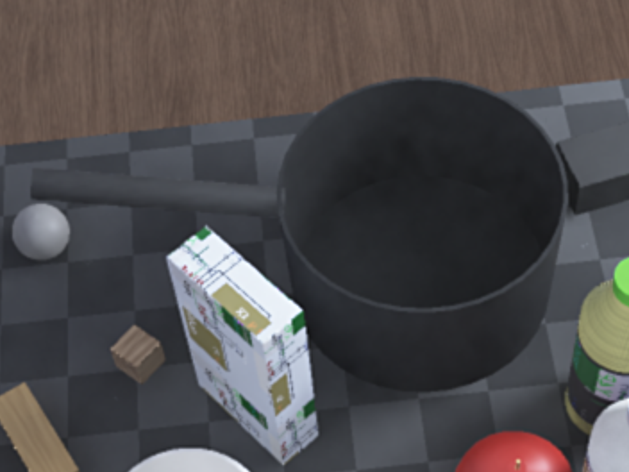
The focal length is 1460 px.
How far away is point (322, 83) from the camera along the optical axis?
2064 millimetres

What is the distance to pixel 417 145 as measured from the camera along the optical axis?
1.12 m

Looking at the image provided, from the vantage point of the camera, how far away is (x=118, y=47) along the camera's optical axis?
212.3cm

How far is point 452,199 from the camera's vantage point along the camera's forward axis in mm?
1134

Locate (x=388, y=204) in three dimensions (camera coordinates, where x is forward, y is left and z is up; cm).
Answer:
(113.5, -5.8, 2.4)

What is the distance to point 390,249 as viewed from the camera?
111.1 cm

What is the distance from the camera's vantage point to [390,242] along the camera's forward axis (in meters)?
1.11

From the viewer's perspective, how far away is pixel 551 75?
204.8 centimetres

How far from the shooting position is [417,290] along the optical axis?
1.09 m

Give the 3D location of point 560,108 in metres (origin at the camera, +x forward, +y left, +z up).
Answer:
(1.184, -0.199, 0.103)

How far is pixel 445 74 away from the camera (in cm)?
206.1
